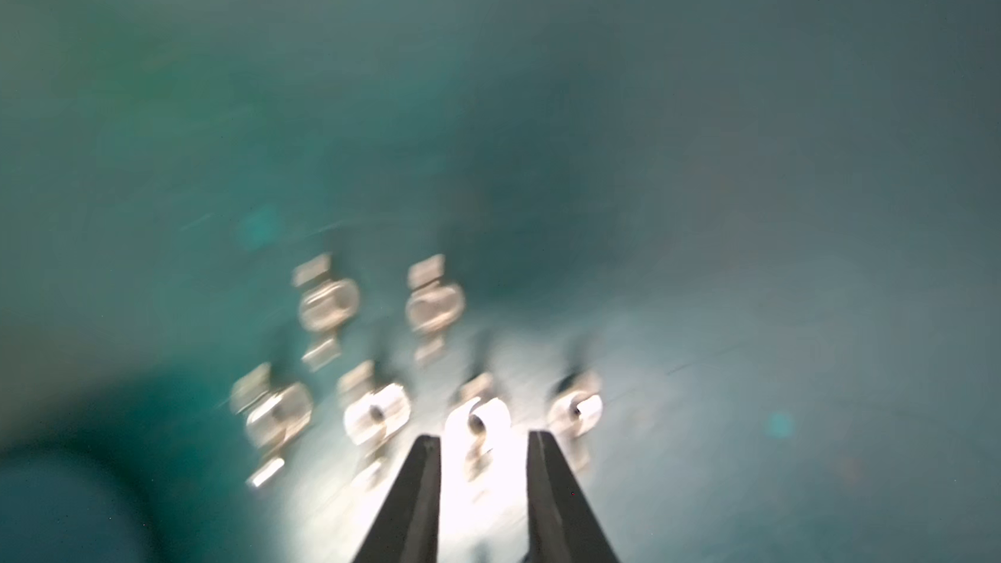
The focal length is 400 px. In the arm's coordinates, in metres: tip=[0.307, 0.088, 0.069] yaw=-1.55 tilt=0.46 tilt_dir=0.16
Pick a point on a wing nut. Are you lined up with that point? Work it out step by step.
Wing nut: pixel (487, 413)
Spot straight below the gripper: (468, 380)
Error right in the image: about 0.008 m
Error up in the image: about -0.012 m
Image right, in the arm's axes = (cos(yaw), sin(yaw)) = (cos(-1.55), sin(-1.55)) = (0.021, -1.000)
Image up, in the arm's axes = (-sin(yaw), cos(yaw)) = (1.000, 0.021)
Move = error right * image right + error up * image up = 0.008 * (0.021, -1.000) + (-0.012) * (1.000, 0.021) = (-0.012, -0.008) m
Target = tip + move = (0.307, 0.088) + (-0.012, -0.008) = (0.295, 0.080) m
Length of the move = sqrt((-0.012)^2 + (-0.008)^2) = 0.014 m
Lined up (within 0.02 m)? 0.014 < 0.02, so yes
